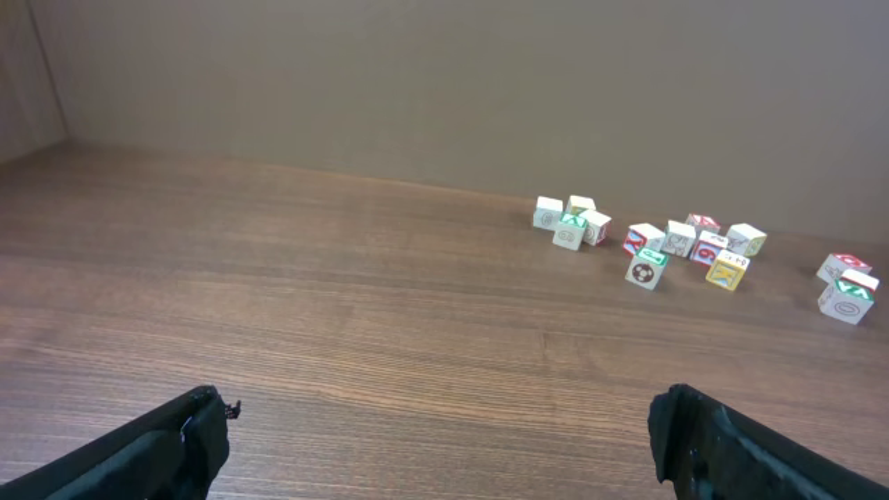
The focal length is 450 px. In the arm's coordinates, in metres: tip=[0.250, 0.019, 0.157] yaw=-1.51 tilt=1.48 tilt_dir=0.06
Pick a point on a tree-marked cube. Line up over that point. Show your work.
Tree-marked cube: at (649, 261)
Spot straight below the gripper: below the image
Error right in the image ≈ 0.226 m
Error up in the image ≈ 0.328 m
Image right, in the arm's axes = (cos(yaw), sin(yaw)) = (cos(-1.51), sin(-1.51)) = (0.061, -0.998)
Image up, in the arm's axes = (-sin(yaw), cos(yaw)) = (0.998, 0.061)
Move = error right × image right + error up × image up = 0.226 × (0.061, -0.998) + 0.328 × (0.998, 0.061) = (0.341, -0.206) m
Goal = tip + move = (0.250, 0.019) + (0.341, -0.206) = (0.591, -0.187) m
Length of the move = √(0.341² + (-0.206)²) = 0.398 m
Already lined up (within 0.02 m)? 0.398 ≥ 0.02, so no
